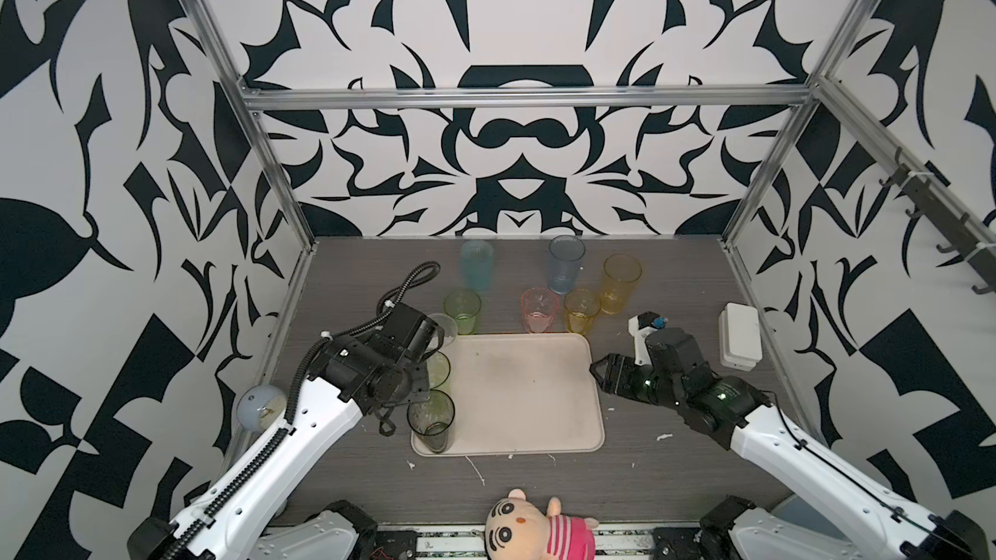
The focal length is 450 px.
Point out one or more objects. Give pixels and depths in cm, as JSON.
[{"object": "teal plastic cup", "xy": [476, 254], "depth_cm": 110.1}, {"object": "dark grey plastic cup", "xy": [432, 420], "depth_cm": 87.5}, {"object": "pink plastic cup", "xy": [539, 306], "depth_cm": 98.7}, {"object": "beige plastic tray", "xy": [514, 395], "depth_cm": 94.8}, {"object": "short green plastic cup", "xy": [463, 306], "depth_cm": 104.6}, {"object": "cartoon boy plush doll", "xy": [522, 537], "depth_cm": 70.5}]
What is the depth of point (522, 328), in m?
1.049
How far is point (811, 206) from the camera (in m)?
0.973
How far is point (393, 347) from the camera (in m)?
0.559
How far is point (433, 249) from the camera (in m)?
1.268
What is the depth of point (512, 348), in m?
1.021
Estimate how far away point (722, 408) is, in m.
0.556
